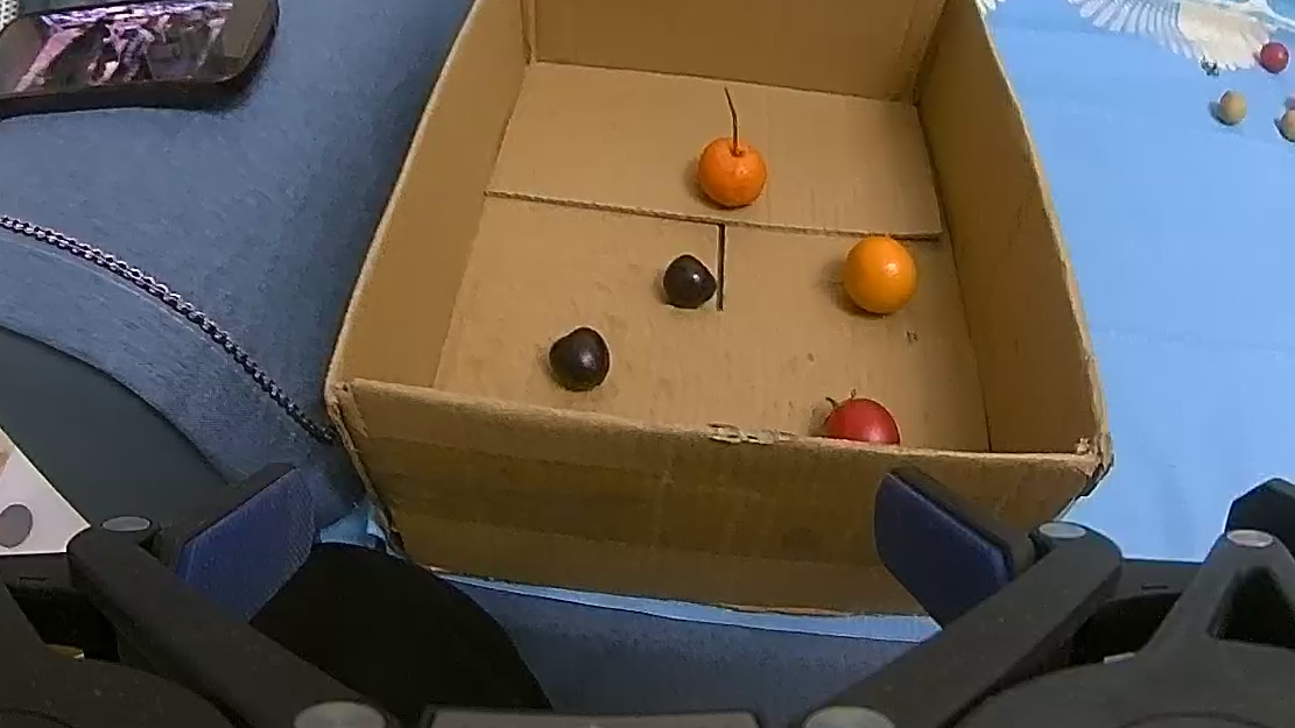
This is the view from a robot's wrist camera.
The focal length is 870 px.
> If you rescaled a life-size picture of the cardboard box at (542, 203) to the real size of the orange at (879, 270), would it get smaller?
Yes
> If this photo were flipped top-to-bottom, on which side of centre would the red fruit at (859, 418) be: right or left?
Right
